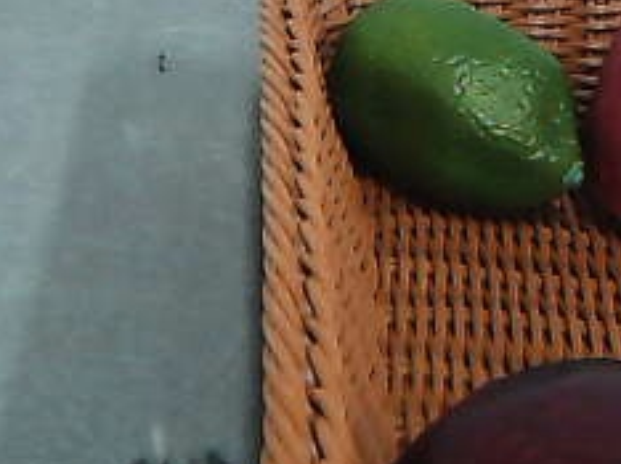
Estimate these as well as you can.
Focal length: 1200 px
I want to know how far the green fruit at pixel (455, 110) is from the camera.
346 millimetres from the camera.
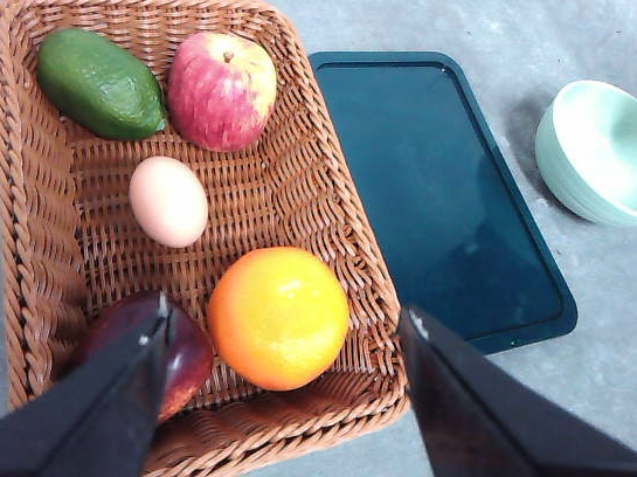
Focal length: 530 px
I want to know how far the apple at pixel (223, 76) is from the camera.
323 millimetres from the camera.
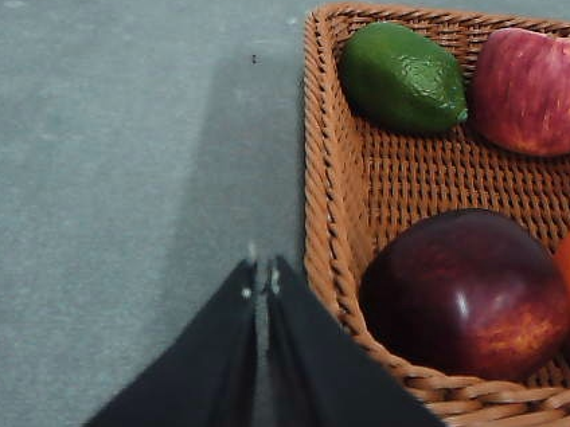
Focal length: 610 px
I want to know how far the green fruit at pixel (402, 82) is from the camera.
346 millimetres from the camera.
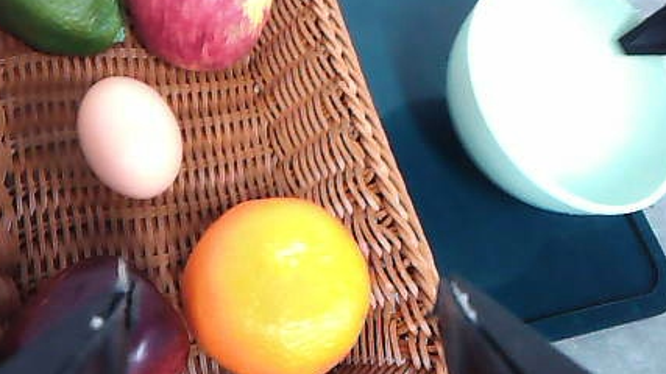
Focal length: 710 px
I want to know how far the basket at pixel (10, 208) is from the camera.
315 millimetres from the camera.
